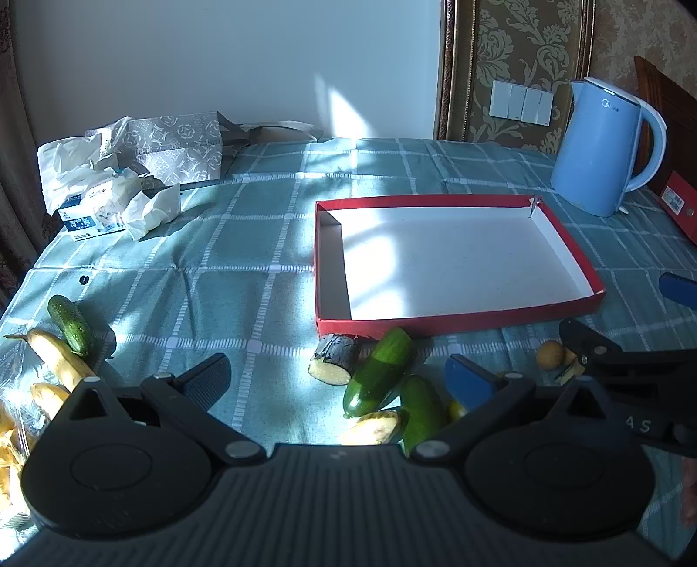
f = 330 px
When the banana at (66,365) is dragged toward the photo's centre, which side of it trails, left or right? Answer: Left.
If this photo were mirrored top-to-bottom, would the banana appear on the left or right of the cucumber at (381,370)? Answer: Left.
